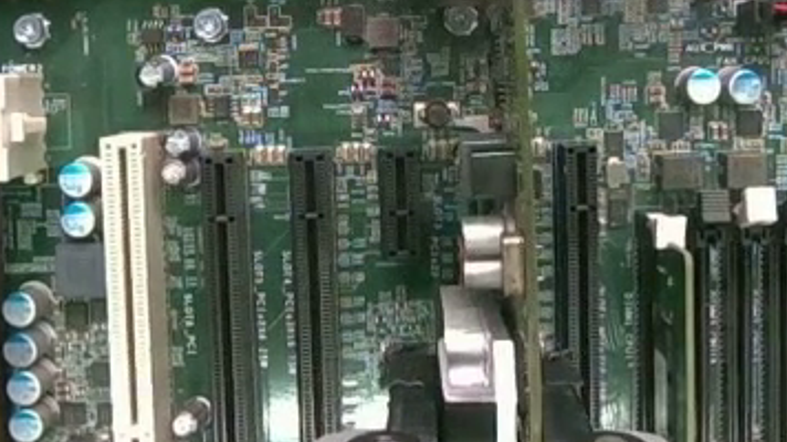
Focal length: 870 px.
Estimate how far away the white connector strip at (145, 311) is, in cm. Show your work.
Actual span ~ 1.3 cm
Endpoints: (109, 313), (166, 310)
Span in the image = sqrt((166 - 109)**2 + (313 - 310)**2) = 57 px
Depth = focal length * actual span / span in the image = 870 * 1.3 / 57 = 19.8 cm
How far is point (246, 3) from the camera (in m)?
0.205
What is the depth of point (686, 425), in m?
0.188
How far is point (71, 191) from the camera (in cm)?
19.8
